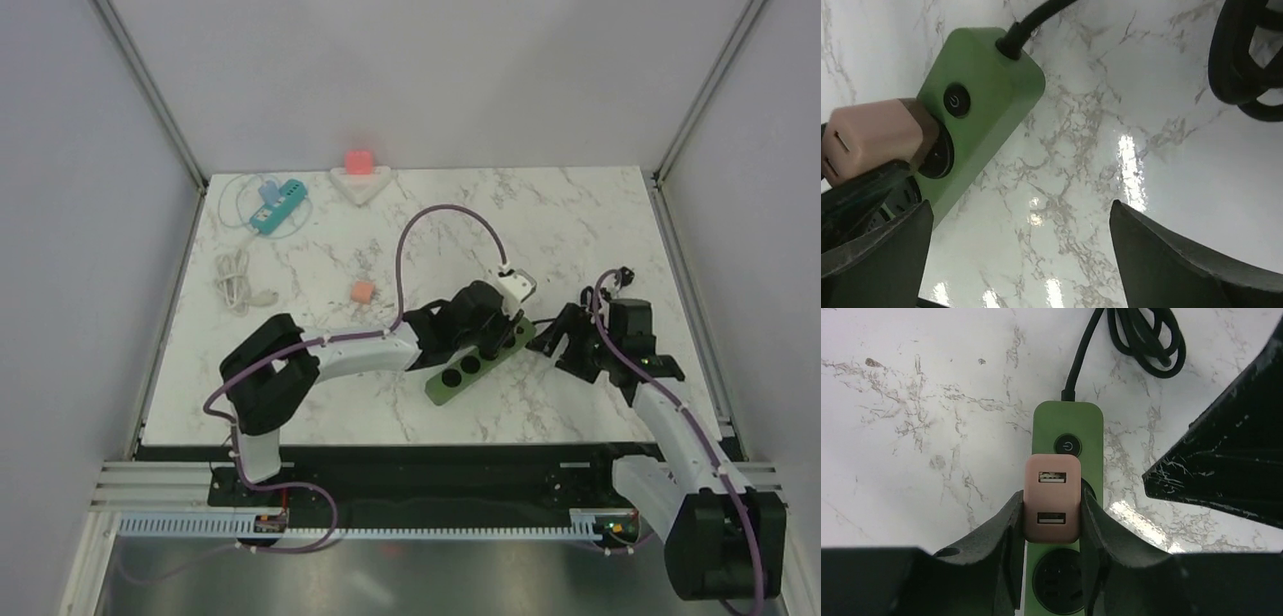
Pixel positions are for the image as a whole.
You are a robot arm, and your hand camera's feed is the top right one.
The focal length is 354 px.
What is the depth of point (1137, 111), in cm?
18.4
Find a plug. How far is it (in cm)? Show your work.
Position in the image: (874, 138)
Endpoints: (868, 103), (881, 164)
Apparent size = sqrt((881 - 868)^2 + (164 - 103)^2) = 62 px
Actual size: about 2.8 cm
Depth = focal length * actual size / apparent size = 354 * 2.8 / 62 = 16.0 cm
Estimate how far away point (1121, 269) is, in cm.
13.5
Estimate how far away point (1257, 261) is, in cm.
17.2
